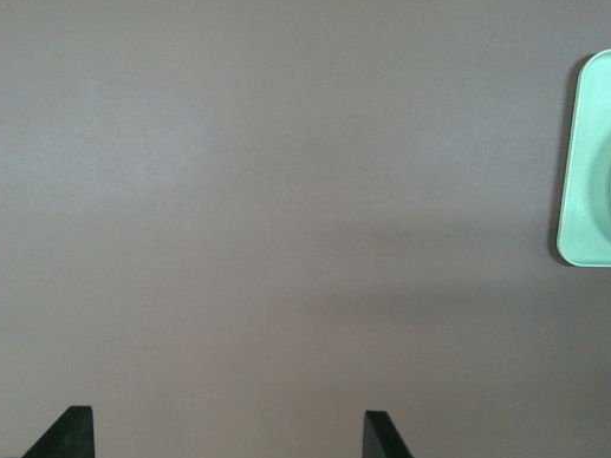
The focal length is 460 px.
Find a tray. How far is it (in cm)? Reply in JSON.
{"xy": [591, 240], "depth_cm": 59.1}
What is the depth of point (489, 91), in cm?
56.6
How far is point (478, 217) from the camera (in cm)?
59.0
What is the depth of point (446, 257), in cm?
59.7
